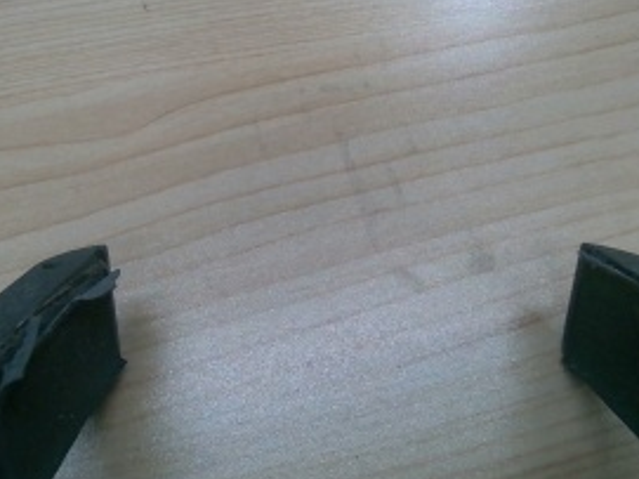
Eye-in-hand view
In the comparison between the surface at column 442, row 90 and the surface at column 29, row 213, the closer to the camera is the surface at column 29, row 213.
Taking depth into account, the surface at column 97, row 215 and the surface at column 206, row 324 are 3.6 cm apart.
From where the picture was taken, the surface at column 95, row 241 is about 11.0 cm away.
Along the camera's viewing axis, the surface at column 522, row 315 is 10.8 cm out.
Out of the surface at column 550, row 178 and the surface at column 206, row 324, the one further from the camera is the surface at column 550, row 178.
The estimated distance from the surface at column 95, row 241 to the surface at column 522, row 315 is 9.2 cm.
